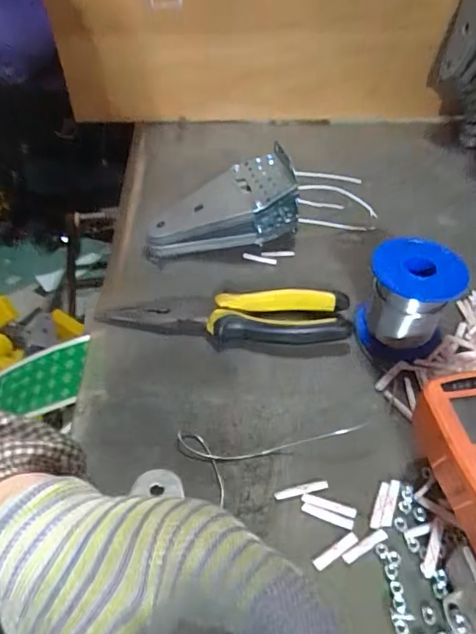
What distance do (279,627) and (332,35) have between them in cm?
54.0

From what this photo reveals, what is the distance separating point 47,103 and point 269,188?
0.807m

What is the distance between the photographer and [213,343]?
1.170 ft

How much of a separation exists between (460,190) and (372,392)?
0.291 metres

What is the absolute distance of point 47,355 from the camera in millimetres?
374

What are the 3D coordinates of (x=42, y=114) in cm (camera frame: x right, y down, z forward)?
(-43.0, -44.6, 106.1)

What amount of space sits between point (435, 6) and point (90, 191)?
0.855 metres

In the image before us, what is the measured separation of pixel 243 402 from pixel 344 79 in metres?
0.473

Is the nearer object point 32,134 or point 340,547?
point 340,547

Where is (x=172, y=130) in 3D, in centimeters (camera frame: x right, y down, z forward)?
(-8.2, -23.6, 61.1)

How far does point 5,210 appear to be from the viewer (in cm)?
196.7

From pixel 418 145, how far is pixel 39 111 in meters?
0.867

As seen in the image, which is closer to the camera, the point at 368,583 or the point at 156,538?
the point at 156,538

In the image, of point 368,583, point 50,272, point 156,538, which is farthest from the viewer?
point 50,272

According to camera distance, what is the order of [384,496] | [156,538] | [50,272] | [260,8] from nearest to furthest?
1. [156,538]
2. [384,496]
3. [260,8]
4. [50,272]

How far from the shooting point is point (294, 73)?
1.922 feet

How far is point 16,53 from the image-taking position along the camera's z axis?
0.925 metres

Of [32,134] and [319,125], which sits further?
[32,134]

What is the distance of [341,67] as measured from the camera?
58.2cm

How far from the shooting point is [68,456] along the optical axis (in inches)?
8.87

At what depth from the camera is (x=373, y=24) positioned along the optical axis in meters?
0.521

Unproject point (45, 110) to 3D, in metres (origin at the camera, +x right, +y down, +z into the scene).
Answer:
(-0.413, -0.443, 1.037)

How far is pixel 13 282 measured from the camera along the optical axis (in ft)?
5.759
